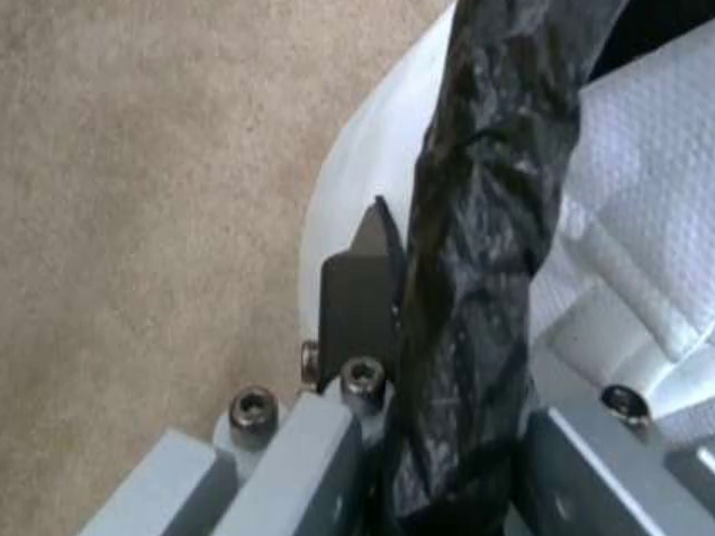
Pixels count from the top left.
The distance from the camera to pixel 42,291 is 17in.
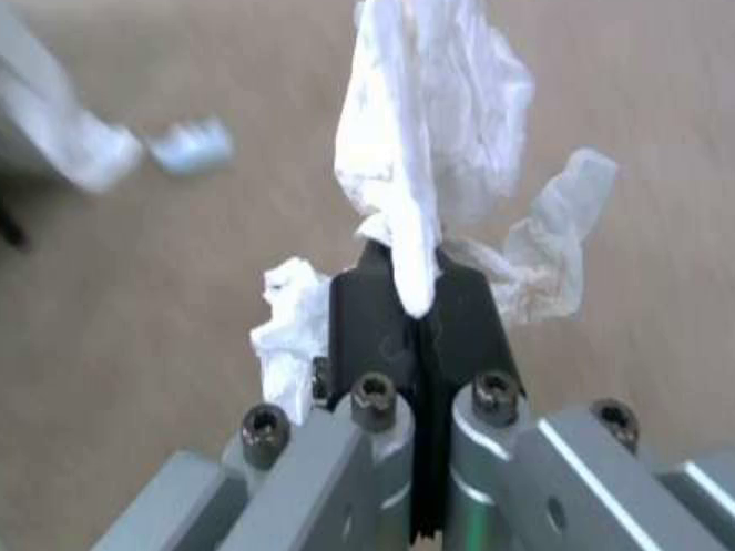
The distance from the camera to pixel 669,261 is 22in.
